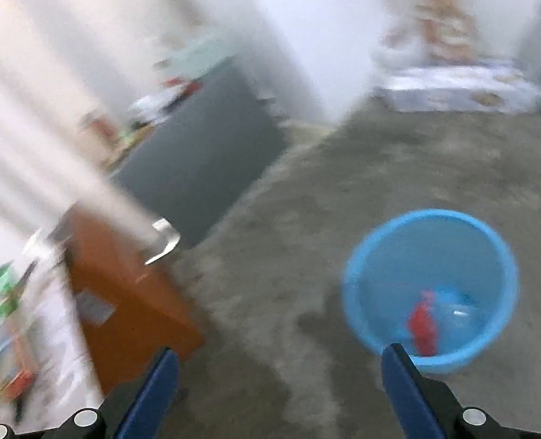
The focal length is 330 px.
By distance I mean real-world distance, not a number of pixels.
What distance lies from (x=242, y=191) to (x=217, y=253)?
0.871 ft

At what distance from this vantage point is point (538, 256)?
1.691ft

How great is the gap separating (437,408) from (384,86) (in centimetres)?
129.6

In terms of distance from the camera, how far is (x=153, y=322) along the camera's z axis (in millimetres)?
733

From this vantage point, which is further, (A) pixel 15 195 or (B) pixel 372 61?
(B) pixel 372 61

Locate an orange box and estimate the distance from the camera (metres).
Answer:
[128,302], 0.681 metres

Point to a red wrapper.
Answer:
(423, 326)

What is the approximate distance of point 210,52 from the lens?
100.7 cm

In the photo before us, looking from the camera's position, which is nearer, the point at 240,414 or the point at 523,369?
the point at 523,369

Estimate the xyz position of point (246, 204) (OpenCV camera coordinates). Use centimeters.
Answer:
(-8.2, -5.4, 116.1)

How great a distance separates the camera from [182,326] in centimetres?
78.4

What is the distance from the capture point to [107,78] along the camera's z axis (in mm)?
1049

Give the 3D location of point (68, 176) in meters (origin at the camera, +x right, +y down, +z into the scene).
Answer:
(-0.669, -0.167, 0.953)

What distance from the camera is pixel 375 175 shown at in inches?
36.22

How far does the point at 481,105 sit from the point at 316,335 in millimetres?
849

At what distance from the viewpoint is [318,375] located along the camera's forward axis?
61.9 cm

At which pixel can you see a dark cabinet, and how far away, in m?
[208, 158], 1.093 m

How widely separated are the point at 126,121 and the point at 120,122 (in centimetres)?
2.3

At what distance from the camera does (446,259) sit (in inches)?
19.67

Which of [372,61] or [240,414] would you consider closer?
[240,414]
